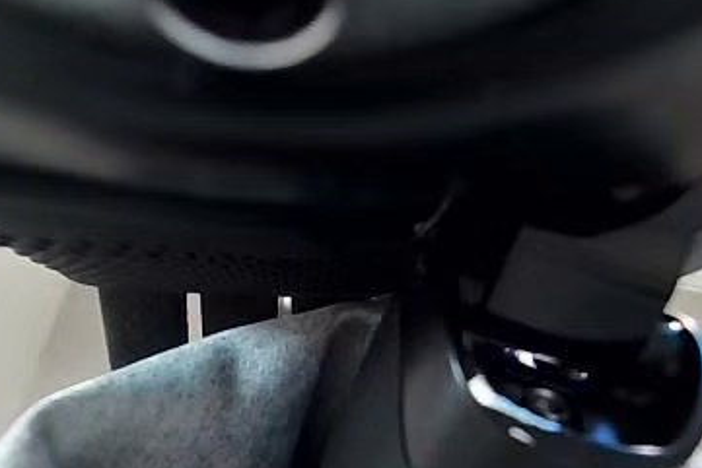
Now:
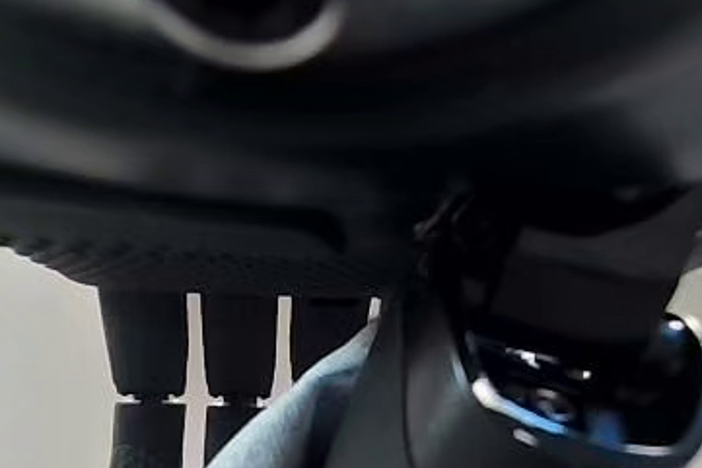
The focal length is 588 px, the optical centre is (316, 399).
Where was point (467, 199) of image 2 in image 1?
on the gripper
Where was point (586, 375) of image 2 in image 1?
on the gripper
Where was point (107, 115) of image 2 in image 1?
on the gripper
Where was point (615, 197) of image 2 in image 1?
on the gripper
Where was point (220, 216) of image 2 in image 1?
on the gripper
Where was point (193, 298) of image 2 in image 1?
on the gripper
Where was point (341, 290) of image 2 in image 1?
on the gripper
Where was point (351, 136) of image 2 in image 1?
on the gripper
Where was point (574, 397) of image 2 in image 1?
on the gripper
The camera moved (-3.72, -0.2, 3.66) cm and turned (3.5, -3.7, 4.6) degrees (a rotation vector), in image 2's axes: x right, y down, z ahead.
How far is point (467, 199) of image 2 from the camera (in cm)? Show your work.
In image 1: it moves with the camera, so can't triangulate
Depth ≈ 6.5 cm
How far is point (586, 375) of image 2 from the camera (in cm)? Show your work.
In image 1: it moves with the camera, so can't triangulate
Depth ≈ 6.9 cm
